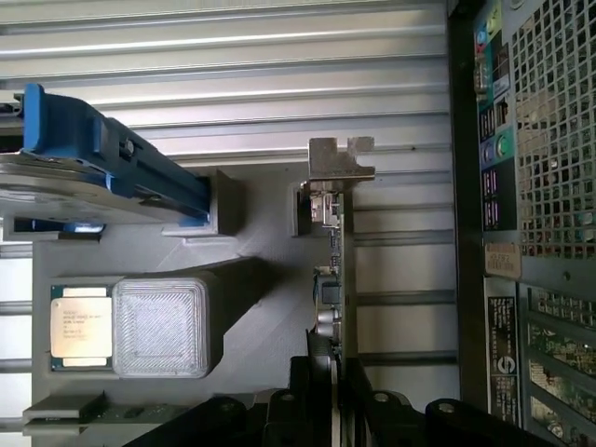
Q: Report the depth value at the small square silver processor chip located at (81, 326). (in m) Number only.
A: 0.228
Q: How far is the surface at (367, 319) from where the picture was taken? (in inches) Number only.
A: 9.5
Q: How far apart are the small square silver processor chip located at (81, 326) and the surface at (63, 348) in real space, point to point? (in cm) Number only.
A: 1.8
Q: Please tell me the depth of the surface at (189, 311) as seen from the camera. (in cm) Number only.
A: 10.0
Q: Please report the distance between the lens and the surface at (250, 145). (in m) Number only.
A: 0.251
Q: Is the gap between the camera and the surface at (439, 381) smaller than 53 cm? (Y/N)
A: Y
